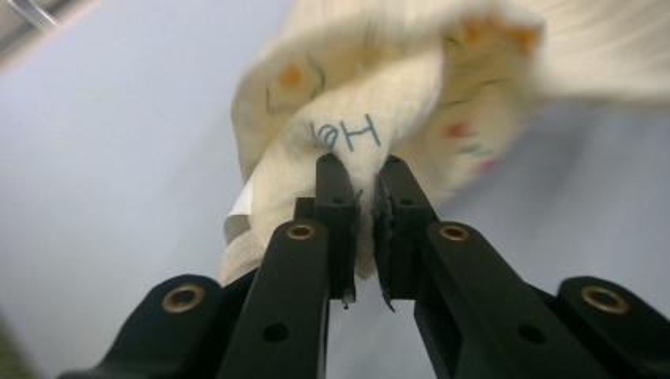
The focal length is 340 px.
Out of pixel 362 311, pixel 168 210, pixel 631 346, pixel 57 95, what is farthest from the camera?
pixel 57 95

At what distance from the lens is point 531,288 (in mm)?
65

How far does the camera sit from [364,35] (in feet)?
0.399

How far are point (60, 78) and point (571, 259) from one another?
0.345 metres

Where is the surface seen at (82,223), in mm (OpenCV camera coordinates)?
(-148, 20, 200)

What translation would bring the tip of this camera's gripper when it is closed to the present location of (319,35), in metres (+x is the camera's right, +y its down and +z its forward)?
(-0.015, -0.056, 0.009)

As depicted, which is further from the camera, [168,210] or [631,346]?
[168,210]

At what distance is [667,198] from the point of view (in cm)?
17.9

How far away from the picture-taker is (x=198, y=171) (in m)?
0.208

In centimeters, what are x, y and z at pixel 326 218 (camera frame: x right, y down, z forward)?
(-0.2, 0.7, 8.6)

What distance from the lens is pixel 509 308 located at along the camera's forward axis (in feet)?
0.183

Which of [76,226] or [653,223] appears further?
[76,226]

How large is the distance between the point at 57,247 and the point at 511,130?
24.8 centimetres

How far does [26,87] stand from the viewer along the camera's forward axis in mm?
245

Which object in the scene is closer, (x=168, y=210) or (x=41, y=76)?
(x=168, y=210)

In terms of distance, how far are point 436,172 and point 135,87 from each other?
21.2 cm

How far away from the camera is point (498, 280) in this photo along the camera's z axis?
6.2 centimetres

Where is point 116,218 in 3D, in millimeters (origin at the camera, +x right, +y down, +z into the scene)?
(-128, 17, 200)

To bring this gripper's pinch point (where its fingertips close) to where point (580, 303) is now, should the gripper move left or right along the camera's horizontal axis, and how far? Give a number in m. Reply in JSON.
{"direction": "right", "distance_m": 0.032}

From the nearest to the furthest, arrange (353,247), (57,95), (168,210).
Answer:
(353,247) → (168,210) → (57,95)

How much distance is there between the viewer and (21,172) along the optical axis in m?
0.217

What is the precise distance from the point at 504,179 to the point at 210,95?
7.48 inches

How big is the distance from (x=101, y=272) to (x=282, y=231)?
0.163 metres

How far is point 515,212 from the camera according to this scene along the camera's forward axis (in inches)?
7.16

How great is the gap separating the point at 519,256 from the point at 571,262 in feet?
0.082

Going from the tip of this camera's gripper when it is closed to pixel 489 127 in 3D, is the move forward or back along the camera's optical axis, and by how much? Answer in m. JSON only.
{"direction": "forward", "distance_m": 0.038}

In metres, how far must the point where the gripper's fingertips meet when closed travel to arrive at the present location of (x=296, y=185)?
0.026
